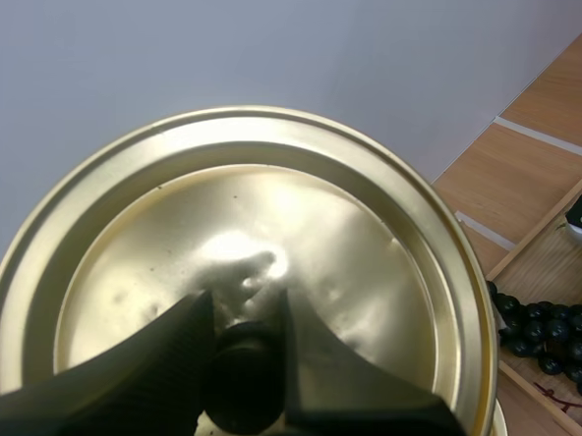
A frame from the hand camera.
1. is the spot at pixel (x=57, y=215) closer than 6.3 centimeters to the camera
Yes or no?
no
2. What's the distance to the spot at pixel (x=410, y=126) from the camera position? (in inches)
Its depth is about 18.3 inches.
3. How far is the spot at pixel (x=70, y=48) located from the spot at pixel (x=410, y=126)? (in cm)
It's about 36.6 centimeters.
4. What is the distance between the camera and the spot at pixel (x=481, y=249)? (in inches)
Around 19.2 inches.
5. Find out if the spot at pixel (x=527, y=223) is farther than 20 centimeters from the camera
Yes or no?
yes
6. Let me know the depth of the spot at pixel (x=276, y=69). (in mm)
About 313 millimeters from the camera.
